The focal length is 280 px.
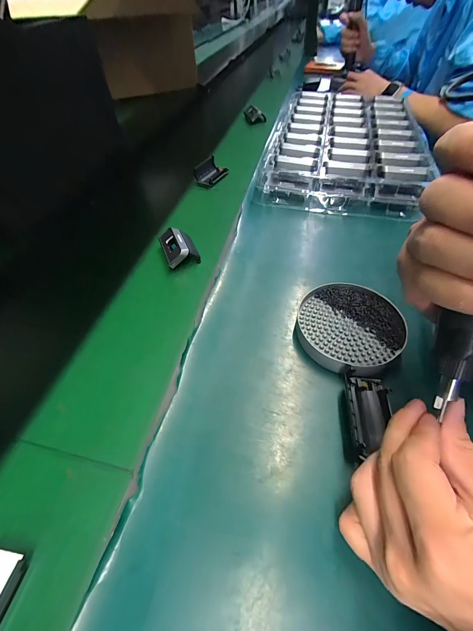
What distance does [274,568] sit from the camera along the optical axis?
0.649 feet

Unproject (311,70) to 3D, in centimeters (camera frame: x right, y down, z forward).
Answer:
(29.7, -97.0, 110.2)

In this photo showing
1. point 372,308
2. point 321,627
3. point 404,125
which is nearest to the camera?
point 321,627

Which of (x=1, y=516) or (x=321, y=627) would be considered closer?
(x=321, y=627)

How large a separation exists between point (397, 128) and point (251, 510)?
0.72 m

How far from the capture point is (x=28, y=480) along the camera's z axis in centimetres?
24.8

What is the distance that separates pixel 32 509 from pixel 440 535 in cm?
29.2

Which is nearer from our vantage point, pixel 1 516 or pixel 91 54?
pixel 1 516

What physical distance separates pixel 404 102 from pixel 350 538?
35.74 inches

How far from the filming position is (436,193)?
0.487 feet

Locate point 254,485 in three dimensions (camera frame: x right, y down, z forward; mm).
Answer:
(15, 142, 233)

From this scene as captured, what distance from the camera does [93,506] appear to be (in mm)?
234

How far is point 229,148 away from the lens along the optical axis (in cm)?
84.3

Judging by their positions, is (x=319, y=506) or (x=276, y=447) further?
(x=276, y=447)

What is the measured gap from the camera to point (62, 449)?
0.26 m

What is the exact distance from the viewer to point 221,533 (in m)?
0.21

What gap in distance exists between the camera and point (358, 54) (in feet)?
2.91

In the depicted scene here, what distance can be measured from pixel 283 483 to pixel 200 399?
0.10 metres

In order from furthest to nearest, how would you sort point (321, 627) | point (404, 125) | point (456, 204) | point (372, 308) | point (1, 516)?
point (404, 125)
point (372, 308)
point (1, 516)
point (321, 627)
point (456, 204)

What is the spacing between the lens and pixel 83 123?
892mm

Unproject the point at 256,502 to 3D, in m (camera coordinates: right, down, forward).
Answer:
(0.016, 0.151, 0.225)

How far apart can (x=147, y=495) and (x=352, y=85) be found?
1.12 meters
